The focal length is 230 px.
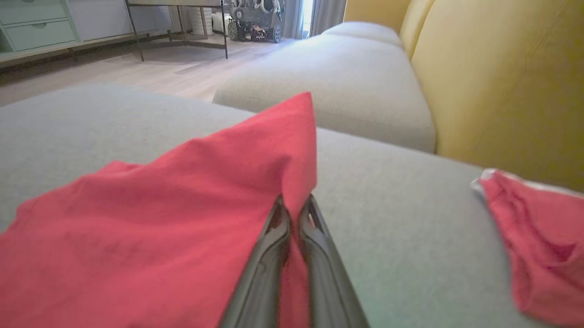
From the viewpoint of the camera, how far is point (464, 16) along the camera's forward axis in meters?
0.570

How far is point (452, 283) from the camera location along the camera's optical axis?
15.3 centimetres

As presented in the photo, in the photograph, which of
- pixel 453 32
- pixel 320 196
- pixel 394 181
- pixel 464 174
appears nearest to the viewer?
pixel 320 196

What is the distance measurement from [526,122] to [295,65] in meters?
0.542

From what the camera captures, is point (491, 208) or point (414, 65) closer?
point (491, 208)

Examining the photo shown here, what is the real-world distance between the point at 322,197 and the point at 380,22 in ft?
8.773

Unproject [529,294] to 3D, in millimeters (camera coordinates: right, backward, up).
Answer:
(156, -138, -75)

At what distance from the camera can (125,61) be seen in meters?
1.822

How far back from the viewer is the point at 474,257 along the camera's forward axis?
17.1cm

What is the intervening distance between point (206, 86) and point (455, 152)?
1.506 m

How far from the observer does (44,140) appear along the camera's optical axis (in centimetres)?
25.5

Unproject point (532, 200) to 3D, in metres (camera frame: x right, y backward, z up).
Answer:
(0.200, -0.178, -0.016)

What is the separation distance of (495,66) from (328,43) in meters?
0.795

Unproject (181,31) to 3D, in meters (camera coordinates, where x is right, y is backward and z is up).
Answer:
(-1.302, -2.578, 1.763)

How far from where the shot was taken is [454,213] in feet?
0.682

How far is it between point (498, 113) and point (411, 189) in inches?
11.49

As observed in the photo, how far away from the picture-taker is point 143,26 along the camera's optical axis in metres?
2.001

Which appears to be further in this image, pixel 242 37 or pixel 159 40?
pixel 242 37

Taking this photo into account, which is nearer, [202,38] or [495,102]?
[495,102]

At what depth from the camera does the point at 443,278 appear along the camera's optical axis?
0.509 feet

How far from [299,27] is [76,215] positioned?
377.7 centimetres

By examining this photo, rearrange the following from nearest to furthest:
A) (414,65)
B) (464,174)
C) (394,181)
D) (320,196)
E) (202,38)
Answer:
(320,196) < (394,181) < (464,174) < (414,65) < (202,38)

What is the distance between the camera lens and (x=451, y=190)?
9.33 inches
